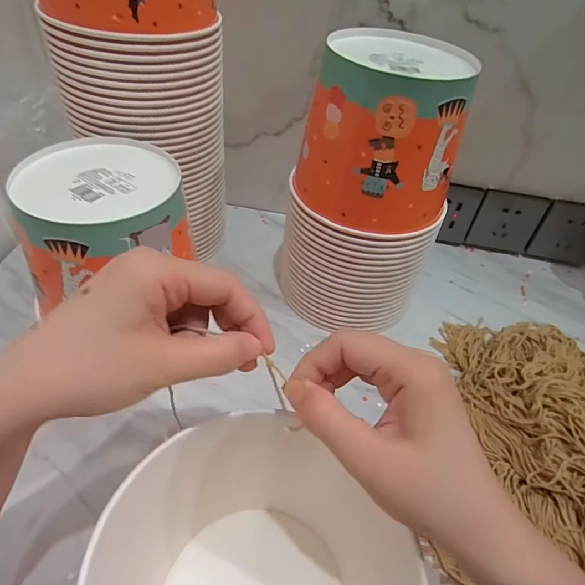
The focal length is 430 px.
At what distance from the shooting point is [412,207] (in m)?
0.391

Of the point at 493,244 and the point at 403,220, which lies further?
the point at 493,244

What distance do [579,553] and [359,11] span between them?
0.532 metres

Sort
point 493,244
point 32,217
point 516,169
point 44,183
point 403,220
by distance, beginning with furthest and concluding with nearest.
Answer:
point 493,244, point 516,169, point 403,220, point 44,183, point 32,217

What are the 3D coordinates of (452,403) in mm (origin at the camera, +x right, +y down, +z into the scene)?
(77, 53, 207)

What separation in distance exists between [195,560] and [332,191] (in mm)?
316

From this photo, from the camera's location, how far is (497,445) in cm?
36.2

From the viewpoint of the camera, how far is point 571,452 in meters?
0.343

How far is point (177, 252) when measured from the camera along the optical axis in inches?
14.67

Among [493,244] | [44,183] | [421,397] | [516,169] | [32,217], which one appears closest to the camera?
[421,397]

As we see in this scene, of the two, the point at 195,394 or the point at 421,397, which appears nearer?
the point at 421,397

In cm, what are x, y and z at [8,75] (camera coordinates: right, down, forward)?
(-31.9, -24.3, 48.6)

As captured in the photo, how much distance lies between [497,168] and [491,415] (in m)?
0.325

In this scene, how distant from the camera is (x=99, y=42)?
1.203 feet

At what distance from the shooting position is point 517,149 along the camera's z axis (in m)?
0.526

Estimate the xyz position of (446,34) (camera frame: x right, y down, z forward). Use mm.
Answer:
(166, -277, 465)

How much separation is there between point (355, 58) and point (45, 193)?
0.899 feet

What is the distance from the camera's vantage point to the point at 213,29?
40.0 centimetres

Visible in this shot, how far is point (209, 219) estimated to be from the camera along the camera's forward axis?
1.756 feet

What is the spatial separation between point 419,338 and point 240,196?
36.3cm

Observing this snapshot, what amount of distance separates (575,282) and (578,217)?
0.090m

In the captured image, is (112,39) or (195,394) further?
(195,394)

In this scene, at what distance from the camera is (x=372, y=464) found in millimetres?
197
